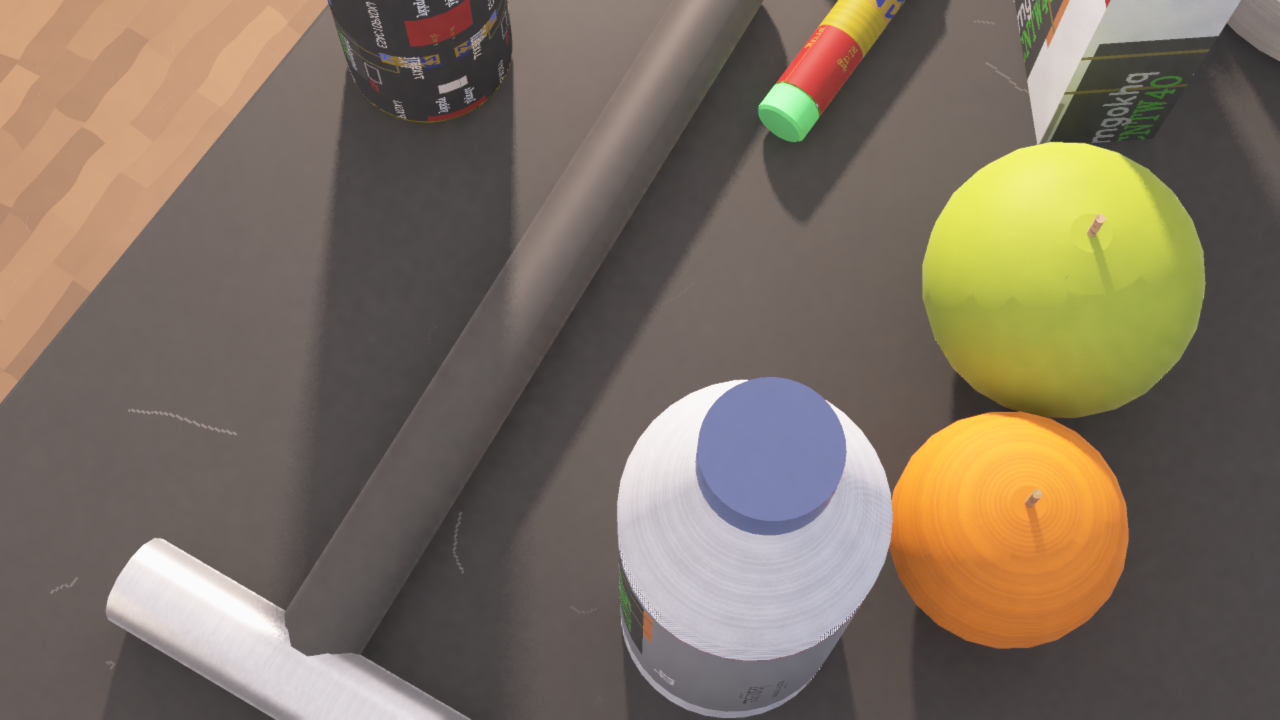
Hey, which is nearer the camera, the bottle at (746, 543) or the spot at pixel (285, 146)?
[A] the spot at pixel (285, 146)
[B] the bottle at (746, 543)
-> B
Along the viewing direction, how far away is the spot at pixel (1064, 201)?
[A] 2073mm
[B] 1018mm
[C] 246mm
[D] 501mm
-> D
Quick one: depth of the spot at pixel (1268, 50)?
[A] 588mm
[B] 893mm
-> A
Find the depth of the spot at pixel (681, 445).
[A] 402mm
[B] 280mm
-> A
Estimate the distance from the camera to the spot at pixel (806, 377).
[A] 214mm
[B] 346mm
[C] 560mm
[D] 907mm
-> C
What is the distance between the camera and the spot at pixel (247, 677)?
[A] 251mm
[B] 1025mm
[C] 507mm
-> C
